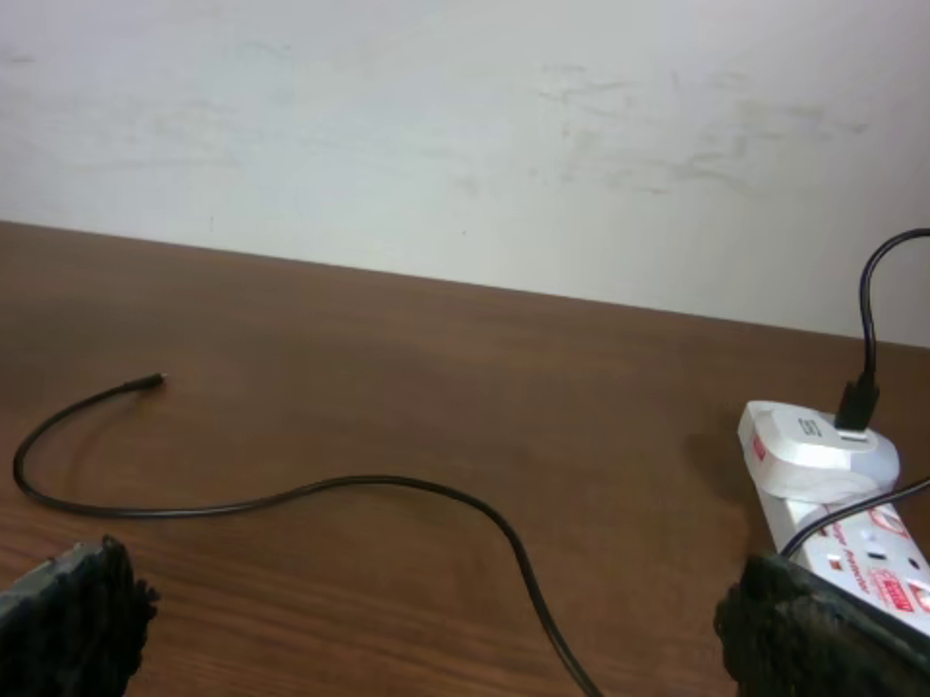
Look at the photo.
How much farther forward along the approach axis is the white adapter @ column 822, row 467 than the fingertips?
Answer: 200 millimeters
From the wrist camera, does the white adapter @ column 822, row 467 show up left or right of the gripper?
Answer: right
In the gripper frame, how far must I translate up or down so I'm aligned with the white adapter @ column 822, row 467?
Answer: down: 122 millimeters
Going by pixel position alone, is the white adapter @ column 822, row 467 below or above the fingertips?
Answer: above
